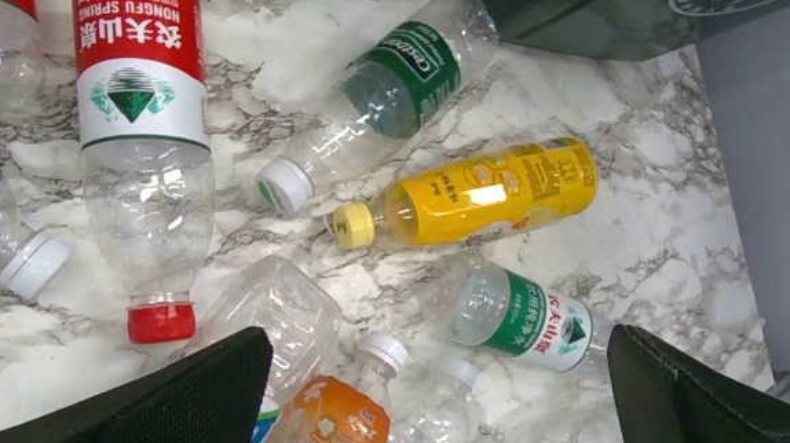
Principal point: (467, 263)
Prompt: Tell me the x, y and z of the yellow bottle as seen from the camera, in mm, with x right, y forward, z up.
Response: [27, 439, 52]

